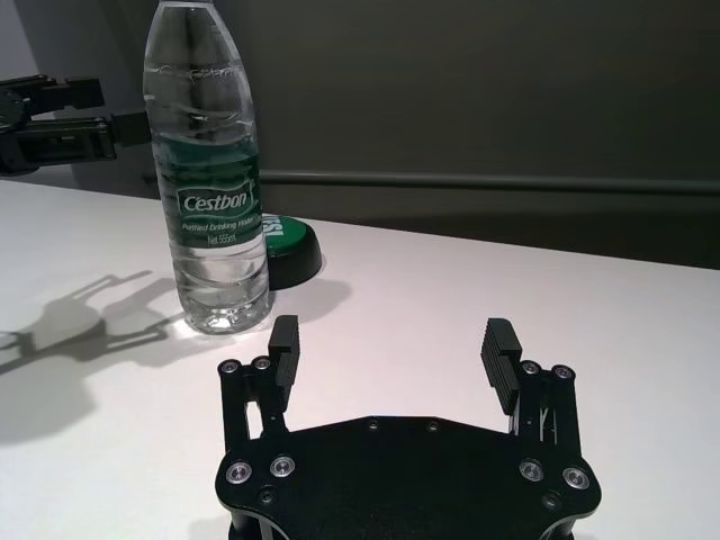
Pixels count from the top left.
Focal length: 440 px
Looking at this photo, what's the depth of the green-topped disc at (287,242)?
36.5 cm
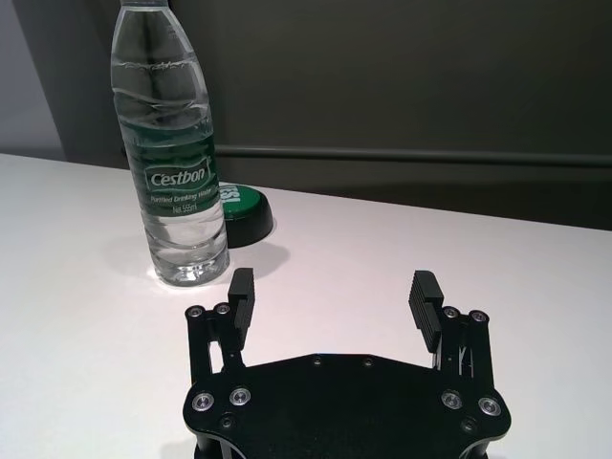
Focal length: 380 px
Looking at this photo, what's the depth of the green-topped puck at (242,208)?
36.9 cm
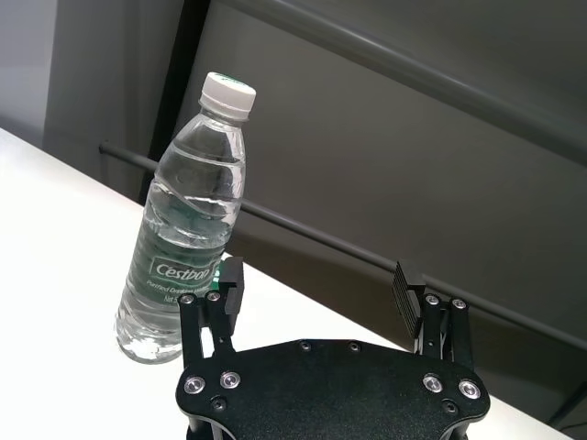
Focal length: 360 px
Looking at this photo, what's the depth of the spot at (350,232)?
89.5 cm
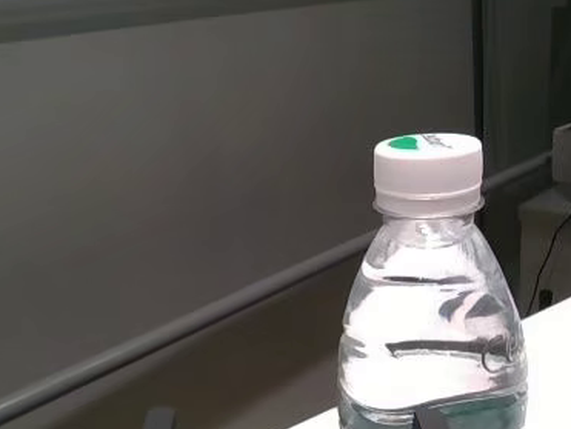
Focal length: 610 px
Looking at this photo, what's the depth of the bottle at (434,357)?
18.0 cm
